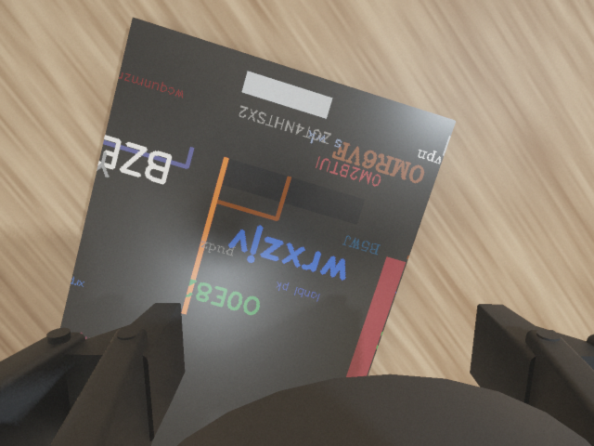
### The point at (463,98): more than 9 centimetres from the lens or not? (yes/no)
Yes

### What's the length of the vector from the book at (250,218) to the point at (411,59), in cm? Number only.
9.8

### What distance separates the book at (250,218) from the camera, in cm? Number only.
17.7

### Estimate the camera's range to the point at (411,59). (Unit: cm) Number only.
17.9

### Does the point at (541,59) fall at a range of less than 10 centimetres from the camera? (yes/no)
No

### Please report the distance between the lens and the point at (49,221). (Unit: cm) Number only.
18.5

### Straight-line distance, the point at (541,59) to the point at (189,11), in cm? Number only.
15.3

